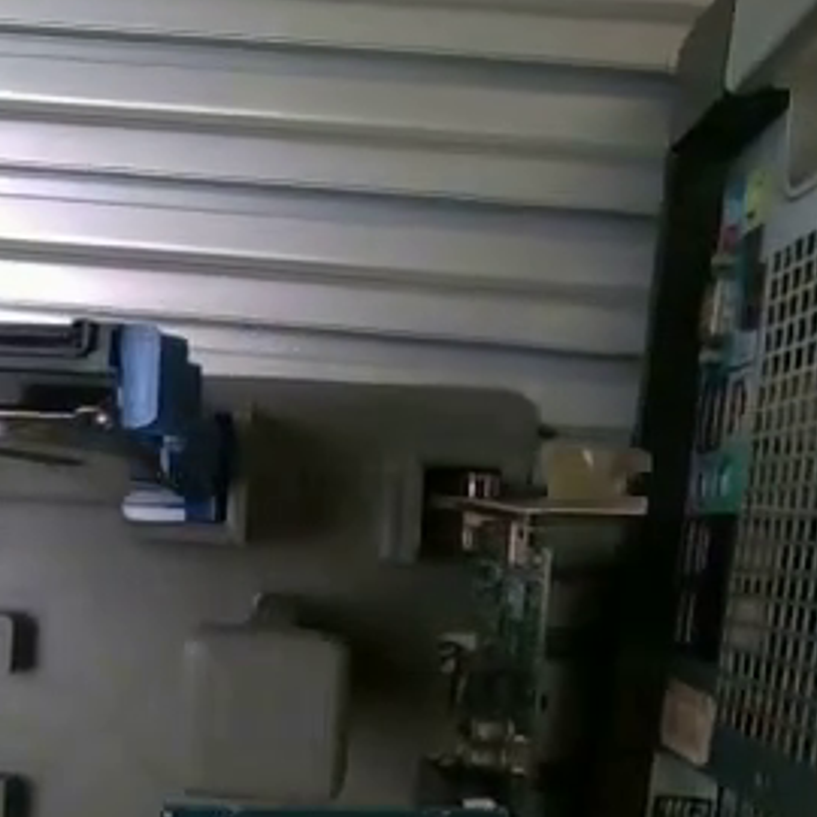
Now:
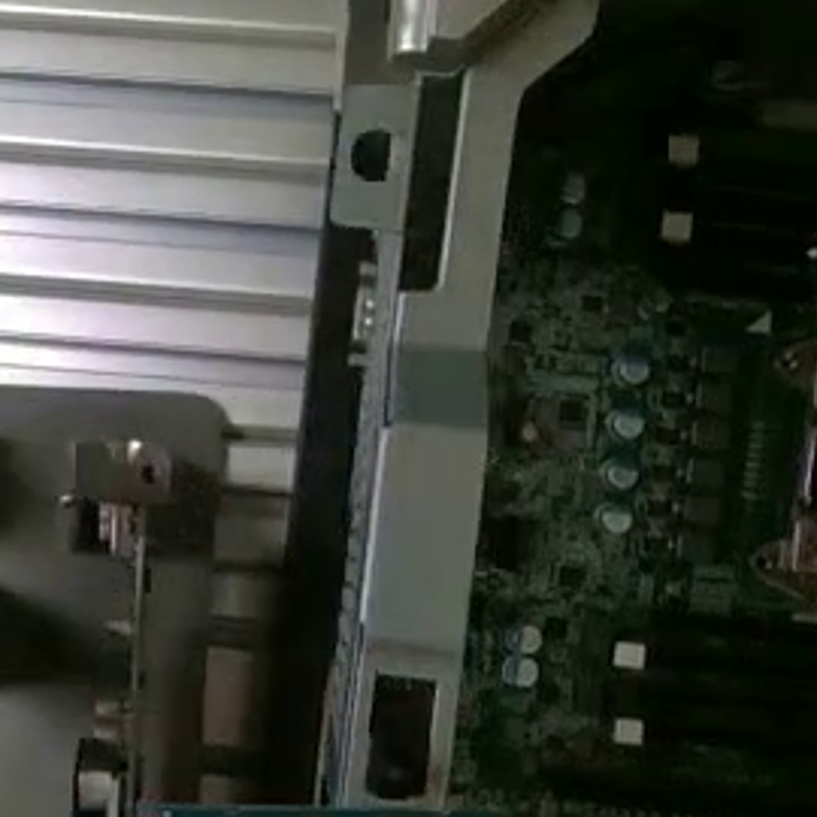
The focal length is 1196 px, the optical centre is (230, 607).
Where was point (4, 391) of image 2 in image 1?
[305, 386]
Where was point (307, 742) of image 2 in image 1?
[624, 757]
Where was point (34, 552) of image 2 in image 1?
[349, 559]
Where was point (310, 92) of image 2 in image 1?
[631, 67]
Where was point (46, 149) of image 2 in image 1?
[347, 127]
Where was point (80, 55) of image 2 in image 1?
[383, 27]
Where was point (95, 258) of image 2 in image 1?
[399, 244]
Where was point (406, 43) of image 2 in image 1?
out of view
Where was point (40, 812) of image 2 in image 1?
out of view
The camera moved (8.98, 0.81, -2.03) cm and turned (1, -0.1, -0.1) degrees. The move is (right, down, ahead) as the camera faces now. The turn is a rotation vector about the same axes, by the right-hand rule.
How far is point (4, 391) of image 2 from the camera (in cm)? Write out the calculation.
In image 1: (305, 386)
Lens distortion: small
With the camera's turn undone = (305, 386) rotated by (-1, 0.1, 0.1) degrees = (307, 408)
Disparity in x = 307 - 4 = 303 px
Pixels from centre = 307 - 230 = 77 px
Depth = (focal length * move right - pixels from centre * move ahead) / disparity = (1196 * 8.98 - 77 * (-2.03)) / 303 = (10740.08 - (-156.31)) / 303 = 10896.39 / 303 = 36.0 cm
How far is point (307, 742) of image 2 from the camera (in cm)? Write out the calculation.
In image 1: (624, 757)
Lens distortion: small
With the camera's turn undone = (624, 757) rotated by (-1, 0.1, 0.1) degrees = (627, 779)
Disparity in x = 627 - 307 = 320 px
Pixels from centre = 627 - 230 = 397 px
Depth = (focal length * move right - pixels from centre * move ahead) / disparity = (1196 * 8.98 - 397 * (-2.03)) / 320 = (10740.08 - (-805.91)) / 320 = 11545.99 / 320 = 36.1 cm
